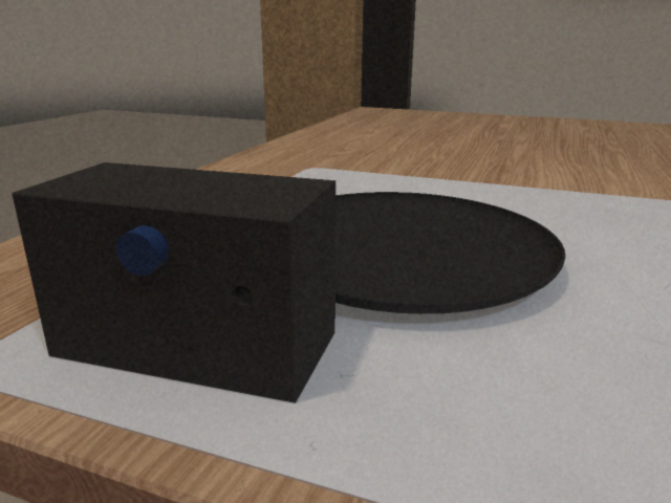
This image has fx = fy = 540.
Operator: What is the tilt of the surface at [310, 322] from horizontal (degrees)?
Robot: roughly 90 deg
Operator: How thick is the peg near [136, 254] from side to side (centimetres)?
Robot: roughly 1.5 centimeters
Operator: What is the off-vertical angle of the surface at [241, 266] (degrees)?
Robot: roughly 0 deg
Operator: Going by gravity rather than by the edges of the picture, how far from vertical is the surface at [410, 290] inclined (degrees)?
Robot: roughly 90 deg
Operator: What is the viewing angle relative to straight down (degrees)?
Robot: roughly 68 deg
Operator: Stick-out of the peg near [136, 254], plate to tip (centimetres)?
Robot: roughly 0.7 centimeters
